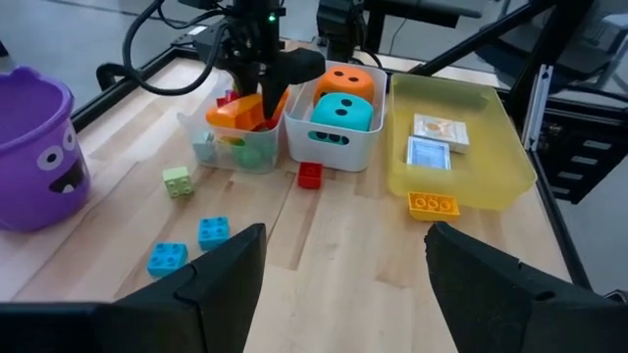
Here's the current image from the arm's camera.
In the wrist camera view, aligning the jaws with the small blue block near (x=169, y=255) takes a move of one hundred seventy-one millimetres left and one hundred thirty-nine millimetres down.
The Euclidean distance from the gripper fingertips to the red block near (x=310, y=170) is three hundred forty-two millimetres.
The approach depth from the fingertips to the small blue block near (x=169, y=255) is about one hundred ninety-seven millimetres.
